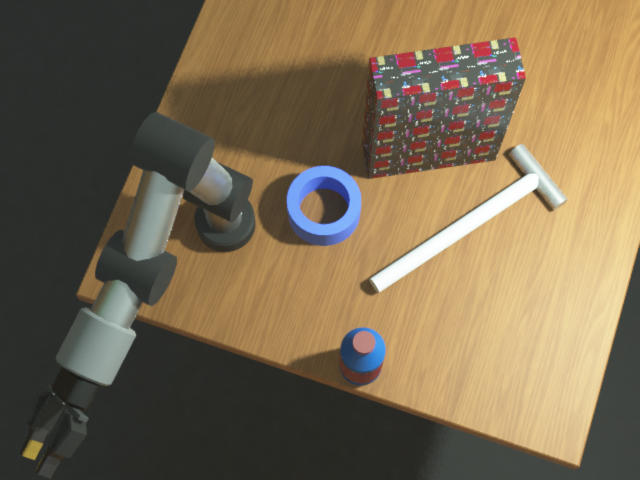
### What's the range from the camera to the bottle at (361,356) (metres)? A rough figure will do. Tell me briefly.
1.5 meters.

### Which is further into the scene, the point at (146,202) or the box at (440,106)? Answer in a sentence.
The box at (440,106) is further away.

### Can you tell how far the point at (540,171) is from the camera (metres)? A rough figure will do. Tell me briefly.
Estimated at 1.7 meters.

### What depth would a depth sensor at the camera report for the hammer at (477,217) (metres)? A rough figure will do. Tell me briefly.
Approximately 1.7 meters.

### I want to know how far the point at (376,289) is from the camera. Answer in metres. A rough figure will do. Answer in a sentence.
The depth is 1.7 meters.

